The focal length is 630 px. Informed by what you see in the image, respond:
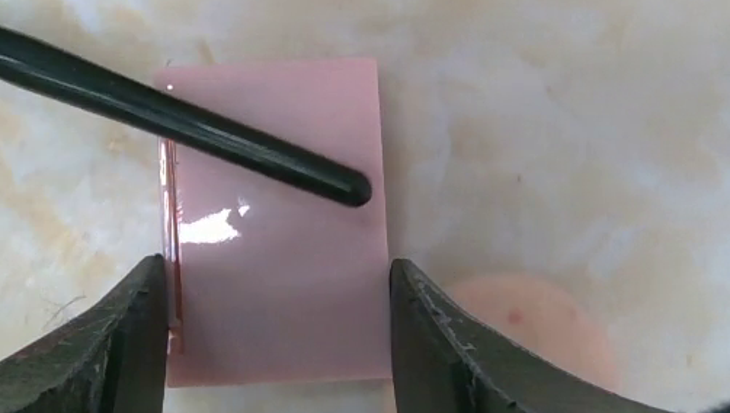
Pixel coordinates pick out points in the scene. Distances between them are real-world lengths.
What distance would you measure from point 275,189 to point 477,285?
0.055 m

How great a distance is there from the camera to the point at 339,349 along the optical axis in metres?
0.149

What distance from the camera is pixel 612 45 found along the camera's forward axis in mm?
170

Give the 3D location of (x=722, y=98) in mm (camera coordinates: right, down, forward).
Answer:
(93, -29, 173)

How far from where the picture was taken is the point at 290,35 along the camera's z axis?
0.530ft

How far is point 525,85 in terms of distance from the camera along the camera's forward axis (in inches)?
6.60

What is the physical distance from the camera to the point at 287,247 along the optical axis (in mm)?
148

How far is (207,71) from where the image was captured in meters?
0.146

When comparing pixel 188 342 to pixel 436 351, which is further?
pixel 188 342

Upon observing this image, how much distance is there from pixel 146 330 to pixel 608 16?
139mm

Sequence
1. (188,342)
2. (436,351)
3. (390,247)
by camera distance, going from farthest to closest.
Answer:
(390,247), (188,342), (436,351)

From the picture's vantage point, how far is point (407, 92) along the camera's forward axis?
6.48 inches

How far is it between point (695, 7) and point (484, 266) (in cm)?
8.8

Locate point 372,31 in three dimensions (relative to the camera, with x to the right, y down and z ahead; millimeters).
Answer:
(2, -46, 164)

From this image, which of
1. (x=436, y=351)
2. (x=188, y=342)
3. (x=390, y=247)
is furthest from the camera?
(x=390, y=247)

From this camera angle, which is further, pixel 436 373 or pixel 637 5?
pixel 637 5

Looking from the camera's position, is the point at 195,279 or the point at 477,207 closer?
the point at 195,279

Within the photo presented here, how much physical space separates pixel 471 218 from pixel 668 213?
0.052 m

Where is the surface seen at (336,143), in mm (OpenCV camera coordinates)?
(-7, -15, 150)

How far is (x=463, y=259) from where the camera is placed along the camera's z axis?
0.547ft

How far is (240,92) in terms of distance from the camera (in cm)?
14.7

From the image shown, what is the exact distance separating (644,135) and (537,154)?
29mm

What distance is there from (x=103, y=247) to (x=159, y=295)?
46 mm
